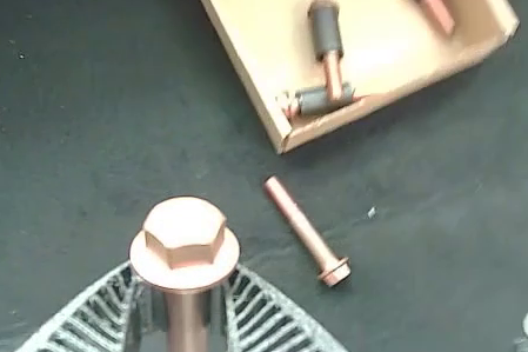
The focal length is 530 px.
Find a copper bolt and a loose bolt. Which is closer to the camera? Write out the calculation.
Copper bolt: at (181, 323), depth ≈ 11.8 cm
Loose bolt: at (305, 232), depth ≈ 31.3 cm
Compare the depths: 11.8 < 31.3
Closer: copper bolt
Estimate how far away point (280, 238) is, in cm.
32.0
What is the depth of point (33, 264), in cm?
31.8
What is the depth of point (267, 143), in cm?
32.9
